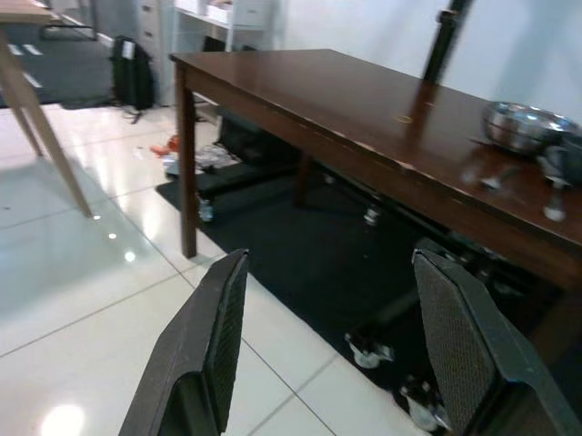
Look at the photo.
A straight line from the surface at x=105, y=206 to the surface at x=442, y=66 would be 51.1 inches long.
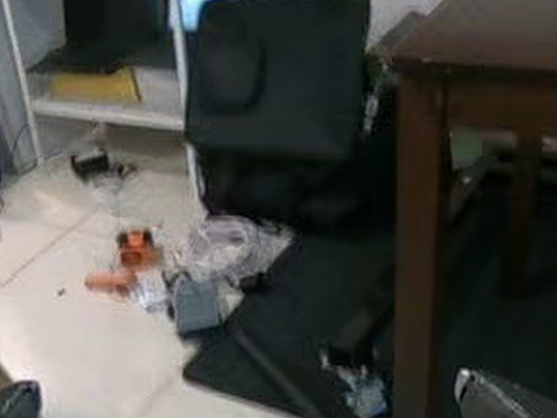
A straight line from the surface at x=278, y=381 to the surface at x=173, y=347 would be 9.0 inches long.
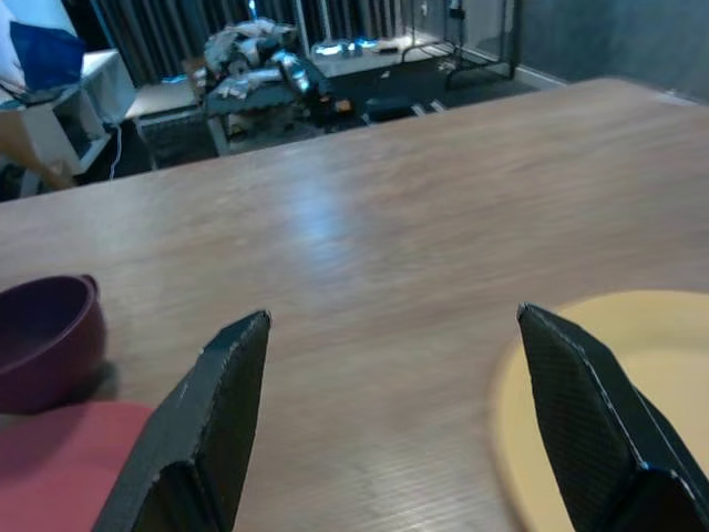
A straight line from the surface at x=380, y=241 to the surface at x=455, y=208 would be 3.3 inches long.
